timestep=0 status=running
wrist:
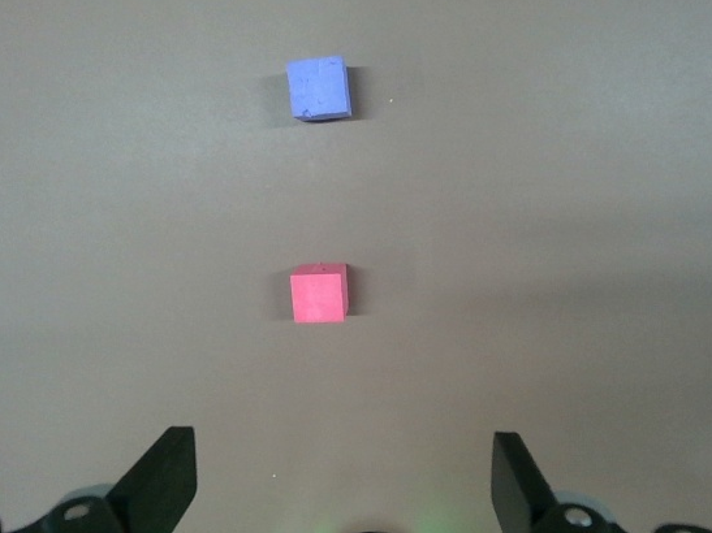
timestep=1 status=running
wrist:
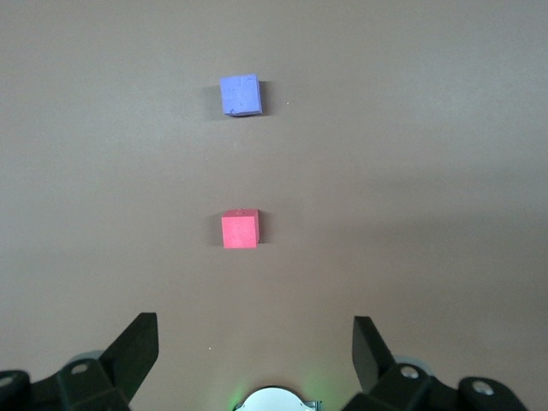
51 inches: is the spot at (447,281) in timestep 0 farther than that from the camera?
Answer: No.
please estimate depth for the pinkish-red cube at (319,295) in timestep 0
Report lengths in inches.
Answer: 23.6 inches.
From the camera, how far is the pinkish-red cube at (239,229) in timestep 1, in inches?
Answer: 23.6 inches.
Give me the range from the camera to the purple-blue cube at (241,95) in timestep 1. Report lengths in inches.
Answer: 21.8 inches.
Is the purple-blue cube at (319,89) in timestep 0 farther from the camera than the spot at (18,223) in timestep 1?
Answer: No.
